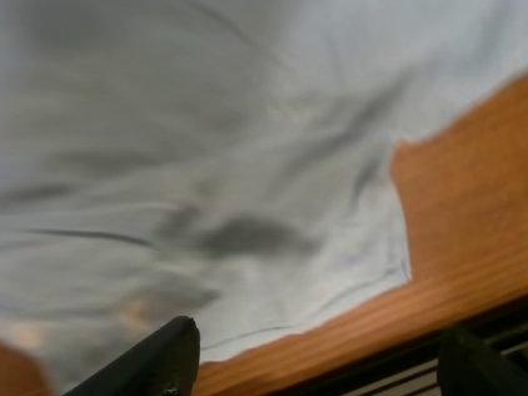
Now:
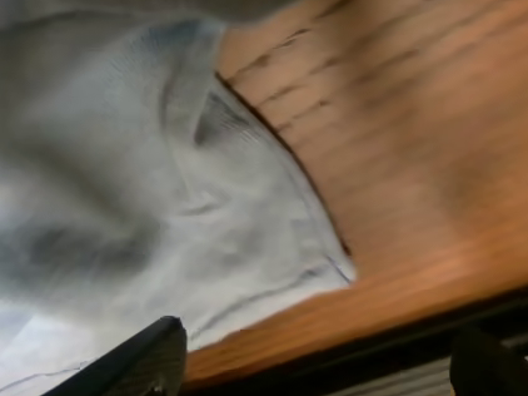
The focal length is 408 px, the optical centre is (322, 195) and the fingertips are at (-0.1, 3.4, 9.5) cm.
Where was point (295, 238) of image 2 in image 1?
[388, 247]
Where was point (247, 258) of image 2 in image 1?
[362, 258]
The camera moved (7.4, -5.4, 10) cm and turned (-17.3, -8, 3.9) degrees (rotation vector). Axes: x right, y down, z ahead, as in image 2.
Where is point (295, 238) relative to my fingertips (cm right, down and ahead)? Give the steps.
In image 1: (388, 247)
Lens distortion: small
Corrected for the turn = (388, 247) rotated by (17.3, 8, -3.9) degrees = (449, 115)
Disparity in x = 449 - 295 = 154 px
Pixels from centre = 449 - 322 = 127 px
Depth = (focal length * move right - pixels from centre * move ahead) / disparity = (408 * 7.4 - 127 * 10) / 154 = (3019.2 - 1270) / 154 = 1749.2 / 154 = 11.4 cm
Right of the camera = (x - centre x) * depth / focal length = (295 - 322) * 11.4 / 408 = -0.8 cm
Down from the camera = (y - centre y) * depth / focal length = (238 - 195) * 11.4 / 408 = 1.2 cm
Offset = (right, down, depth) - fingertips = (-0.8, 1.2, 11.4) - (-0.1, 3.4, 9.5) = (-0.7, -2.2, 1.9) cm
Between the fingers? no
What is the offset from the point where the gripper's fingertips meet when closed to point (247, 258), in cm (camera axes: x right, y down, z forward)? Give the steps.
In image 1: (362, 258)
Lens distortion: small
Corrected for the turn = (362, 258) rotated by (17.3, 8, -3.9) degrees = (421, 129)
Disparity in x = 421 - 247 = 174 px
Pixels from centre = 421 - 322 = 99 px
Depth = (focal length * move right - pixels from centre * move ahead) / disparity = (408 * 7.4 - 99 * 10) / 174 = (3019.2 - 990) / 174 = 2029.2 / 174 = 11.7 cm
Right of the camera = (x - centre x) * depth / focal length = (247 - 322) * 11.7 / 408 = -2.2 cm
Down from the camera = (y - centre y) * depth / focal length = (258 - 195) * 11.7 / 408 = 1.8 cm
Offset = (right, down, depth) - fingertips = (-2.2, 1.8, 11.7) - (-0.1, 3.4, 9.5) = (-2.1, -1.6, 2.2) cm
Between the fingers? no
